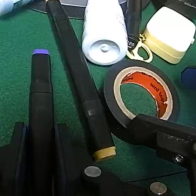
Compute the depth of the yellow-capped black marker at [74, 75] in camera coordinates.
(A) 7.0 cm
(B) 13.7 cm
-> B
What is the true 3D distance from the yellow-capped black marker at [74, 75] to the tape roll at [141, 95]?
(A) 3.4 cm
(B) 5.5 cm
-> B
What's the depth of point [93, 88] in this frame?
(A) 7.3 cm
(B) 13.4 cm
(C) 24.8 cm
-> B
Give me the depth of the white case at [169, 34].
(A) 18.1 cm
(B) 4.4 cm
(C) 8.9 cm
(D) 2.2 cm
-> A
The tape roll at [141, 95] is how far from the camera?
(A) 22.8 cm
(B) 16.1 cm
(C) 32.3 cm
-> B
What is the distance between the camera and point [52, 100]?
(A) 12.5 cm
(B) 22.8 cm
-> A
